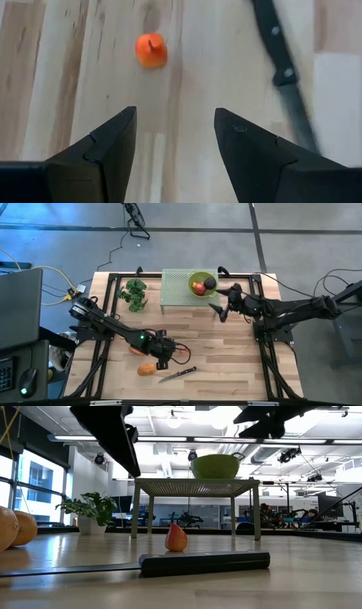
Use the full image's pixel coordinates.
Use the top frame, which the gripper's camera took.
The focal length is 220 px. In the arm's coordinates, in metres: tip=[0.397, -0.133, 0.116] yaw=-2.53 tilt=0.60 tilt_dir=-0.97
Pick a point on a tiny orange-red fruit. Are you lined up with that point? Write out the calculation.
Tiny orange-red fruit: pixel (151, 50)
Going straight down, the gripper lands at: (166, 128)
Gap right in the image ≈ -0.013 m
Gap up in the image ≈ 0.063 m
Image right, in the arm's axes = (cos(yaw), sin(yaw)) = (cos(-2.53), sin(-2.53)) = (-0.819, -0.574)
Image up, in the arm's axes = (-sin(yaw), cos(yaw)) = (0.574, -0.819)
Move = gap right · image right + gap up · image up = -0.013 · (-0.819, -0.574) + 0.063 · (0.574, -0.819) = (0.047, -0.044) m
Goal = tip + move = (0.397, -0.133) + (0.047, -0.044) = (0.444, -0.177) m
Length of the move = √(0.047² + (-0.044)²) = 0.064 m
Lined up (within 0.02 m)? 0.064 ≥ 0.02, so no
